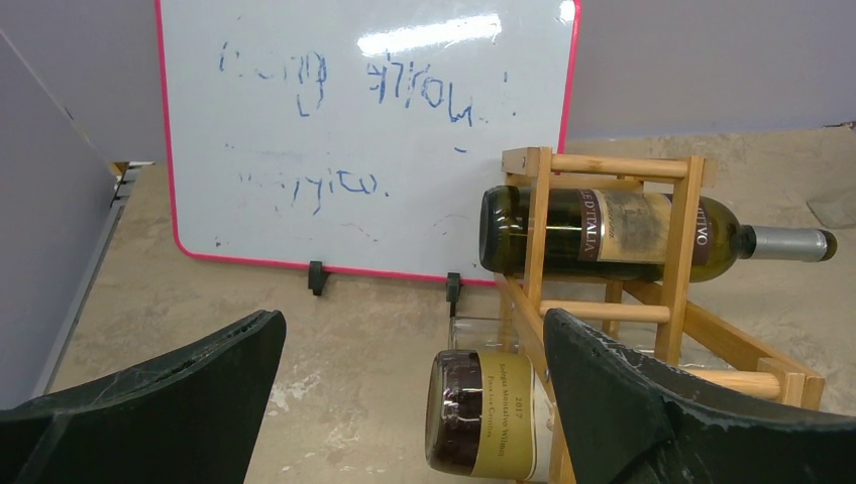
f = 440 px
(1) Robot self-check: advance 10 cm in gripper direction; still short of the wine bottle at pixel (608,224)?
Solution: yes
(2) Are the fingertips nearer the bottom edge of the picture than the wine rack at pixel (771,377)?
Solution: no
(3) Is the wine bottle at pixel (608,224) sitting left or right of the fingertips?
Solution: right
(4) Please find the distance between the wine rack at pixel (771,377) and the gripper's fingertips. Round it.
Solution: 7 in
